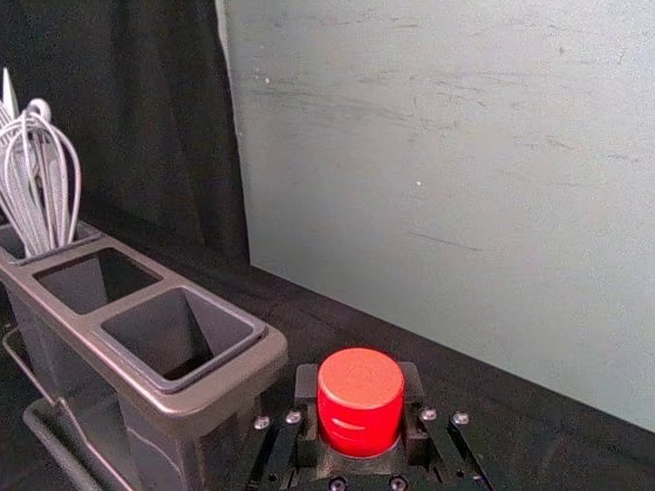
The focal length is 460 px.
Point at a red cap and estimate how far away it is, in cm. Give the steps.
Position in the image: (345, 411)
Edges: (360, 348), (360, 456)
Apparent size = 456 − 348 = 108 px
Actual size ≈ 2.7 cm
Distance = focal length × actual size ÷ apparent size = 460 × 2.7 ÷ 108 = 11.5 cm
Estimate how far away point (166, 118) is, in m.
0.900
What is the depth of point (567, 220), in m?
0.624
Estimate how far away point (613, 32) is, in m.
0.524
